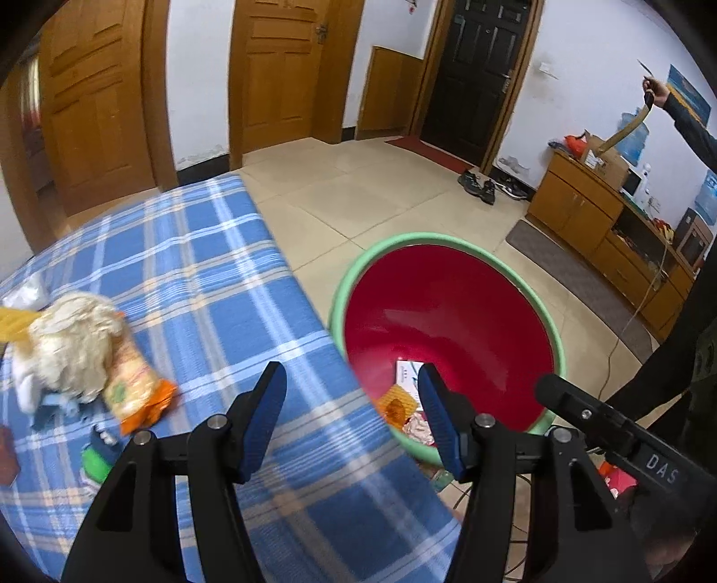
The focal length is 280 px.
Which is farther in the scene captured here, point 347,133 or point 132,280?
point 347,133

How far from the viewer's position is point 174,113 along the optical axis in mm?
941

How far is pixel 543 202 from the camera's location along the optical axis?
1482mm

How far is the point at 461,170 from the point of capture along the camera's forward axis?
206.2 cm

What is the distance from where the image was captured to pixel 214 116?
1.136 meters

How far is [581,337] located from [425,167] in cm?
161.1

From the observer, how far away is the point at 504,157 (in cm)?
194.2

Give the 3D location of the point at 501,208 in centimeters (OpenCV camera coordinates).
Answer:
(103.7, -62.6, 169.0)

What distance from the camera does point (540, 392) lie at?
12.3cm

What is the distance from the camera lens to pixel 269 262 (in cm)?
21.8

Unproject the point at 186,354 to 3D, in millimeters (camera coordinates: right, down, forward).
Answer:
(-112, 38, 155)

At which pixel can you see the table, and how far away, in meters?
[215,269], 0.205 meters

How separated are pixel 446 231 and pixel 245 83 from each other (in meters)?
1.564

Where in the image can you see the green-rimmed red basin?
[448, 305]

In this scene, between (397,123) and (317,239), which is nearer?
(317,239)

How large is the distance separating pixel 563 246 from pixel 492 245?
75.7 centimetres

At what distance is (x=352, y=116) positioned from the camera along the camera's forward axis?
1.913m

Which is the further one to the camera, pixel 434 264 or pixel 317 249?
pixel 317 249

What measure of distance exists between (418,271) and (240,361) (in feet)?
0.761
